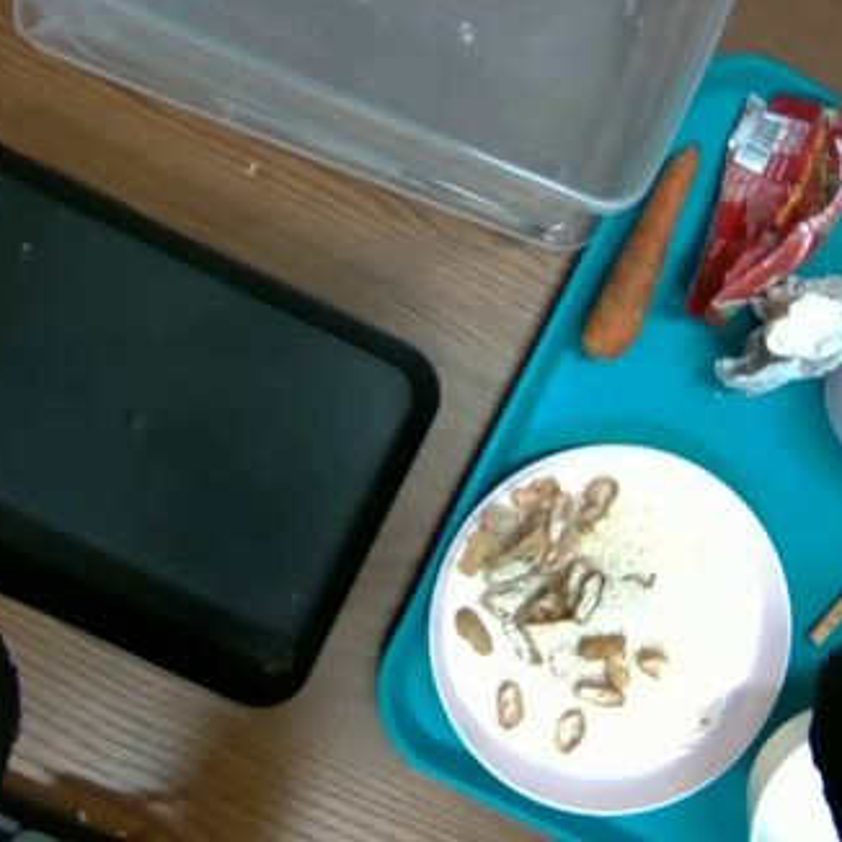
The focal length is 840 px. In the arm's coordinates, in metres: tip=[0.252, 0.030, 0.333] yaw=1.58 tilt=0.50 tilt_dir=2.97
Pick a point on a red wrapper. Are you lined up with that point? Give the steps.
Red wrapper: at (804, 143)
Going straight down, the gripper lands at: (348, 468)
Gap right in the image ≈ 0.235 m
Gap up in the image ≈ 0.171 m
Image right, in the arm's axes = (cos(yaw), sin(yaw)) = (cos(1.58), sin(1.58)) = (-0.009, 1.000)
Image up, in the arm's axes = (-sin(yaw), cos(yaw)) = (-1.000, -0.009)
Move = gap right × image right + gap up × image up = 0.235 × (-0.009, 1.000) + 0.171 × (-1.000, -0.009) = (-0.173, 0.233) m
Goal = tip + move = (0.252, 0.030) + (-0.173, 0.233) = (0.079, 0.263) m
Length of the move = √((-0.173)² + 0.233²) = 0.290 m
Lined up (within 0.02 m)? 0.290 ≥ 0.02, so no
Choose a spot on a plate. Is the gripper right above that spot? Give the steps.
Plate: at (665, 742)
Going straight down, the gripper lands at: (348, 468)
Gap right in the image ≈ 0.166 m
Gap up in the image ≈ -0.143 m
Image right, in the arm's axes = (cos(yaw), sin(yaw)) = (cos(1.58), sin(1.58)) = (-0.009, 1.000)
Image up, in the arm's axes = (-sin(yaw), cos(yaw)) = (-1.000, -0.009)
Move = gap right × image right + gap up × image up = 0.166 × (-0.009, 1.000) + (-0.143) × (-1.000, -0.009) = (0.142, 0.167) m
Goal = tip + move = (0.252, 0.030) + (0.142, 0.167) = (0.394, 0.197) m
Length of the move = √(0.142² + 0.167²) = 0.219 m
Lined up (within 0.02 m)? 0.219 ≥ 0.02, so no
